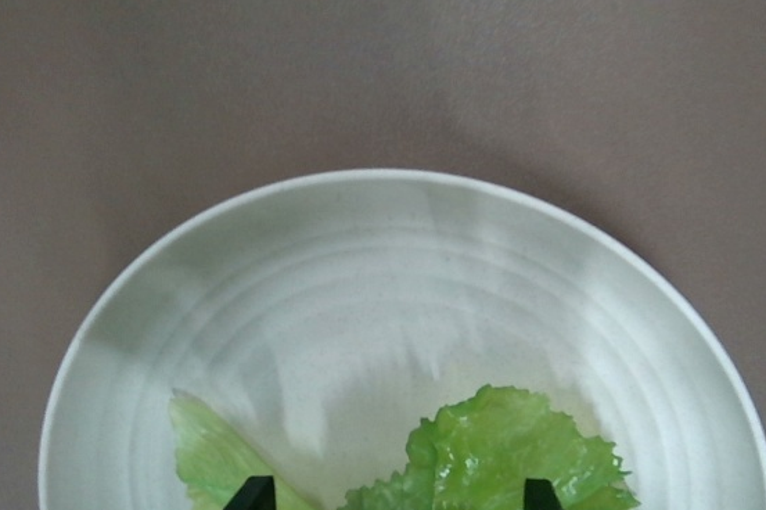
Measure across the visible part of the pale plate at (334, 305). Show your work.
Real span ≈ 19.2 cm
Opposite edges: (61, 366), (746, 389)
Span in pixels = √((746 − 61)² + (389 − 366)²) = 685 px
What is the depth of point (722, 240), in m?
0.17
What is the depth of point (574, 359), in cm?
16.7
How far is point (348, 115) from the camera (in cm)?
16.7
